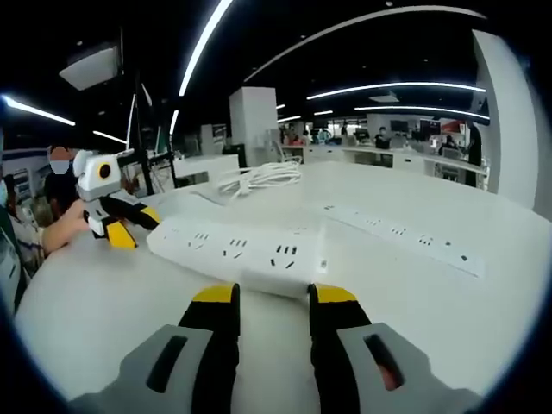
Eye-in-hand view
**Question:** Can you estimate how far point [292, 115] is from the strip at [241, 249]?
[A] 2.6 metres
[B] 5.3 metres
**Answer:** B

**Question:** Which is the far one, point [298, 359] or the strip at [241, 249]?
[A] point [298, 359]
[B] the strip at [241, 249]
**Answer:** B

**Question:** I want to know how far point [298, 359] is from point [278, 58].
[A] 5.9 metres
[B] 9.0 metres
[C] 3.8 metres
[D] 13.8 metres
**Answer:** C

**Question:** Let me know the depth of point [292, 115].
[A] 1.1 metres
[B] 4.7 metres
[C] 2.2 metres
**Answer:** B

**Question:** How much larger is the depth of point [278, 58] than that of point [383, 265]?
[A] 2.5 metres
[B] 1.5 metres
**Answer:** A

**Question:** Estimate the distance that separates point [383, 265] and point [332, 229]. Answer in metres.
**Answer:** 0.1 metres

**Question:** Which is farther away in this picture, point [310, 161] or point [332, 229]?
[A] point [332, 229]
[B] point [310, 161]
**Answer:** B

